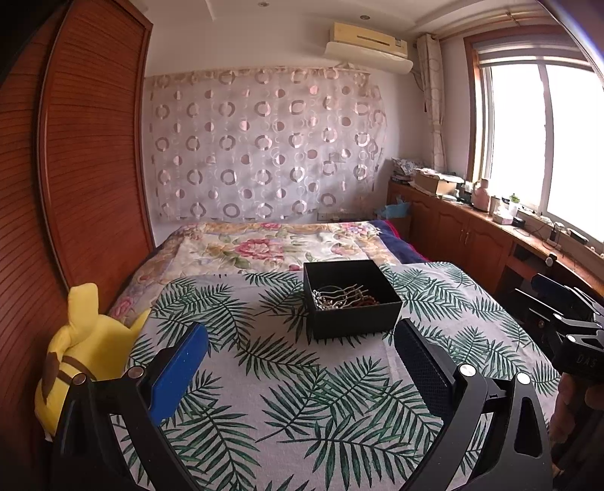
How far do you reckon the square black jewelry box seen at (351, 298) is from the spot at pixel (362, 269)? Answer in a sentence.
It comes to 2.8in.
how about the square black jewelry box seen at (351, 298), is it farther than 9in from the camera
yes
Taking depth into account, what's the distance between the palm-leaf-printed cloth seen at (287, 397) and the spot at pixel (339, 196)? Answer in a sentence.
The distance is about 84.9in.
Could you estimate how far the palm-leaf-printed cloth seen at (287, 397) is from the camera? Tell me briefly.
Close to 9.2in.
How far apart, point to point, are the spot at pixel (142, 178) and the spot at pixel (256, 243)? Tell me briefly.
About 30.8in, straight-line.
